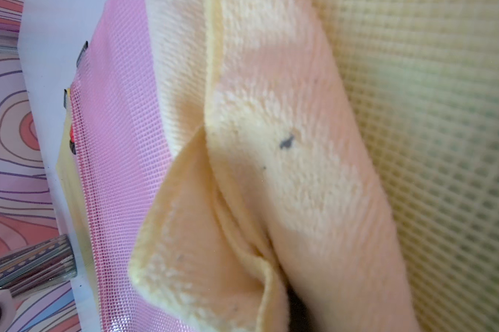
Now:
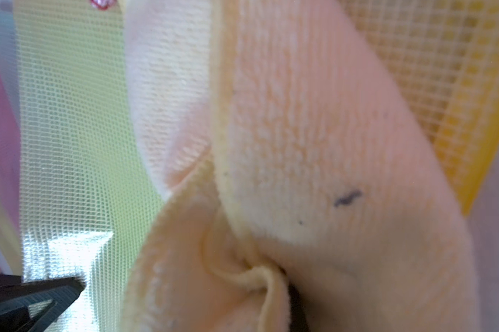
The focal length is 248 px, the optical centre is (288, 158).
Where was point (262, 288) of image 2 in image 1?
moved
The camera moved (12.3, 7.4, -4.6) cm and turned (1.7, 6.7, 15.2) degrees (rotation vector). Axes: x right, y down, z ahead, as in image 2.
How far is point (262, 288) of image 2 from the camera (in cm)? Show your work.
Same point in image 1: it moved, so can't triangulate
Depth by eye ≈ 7.8 cm
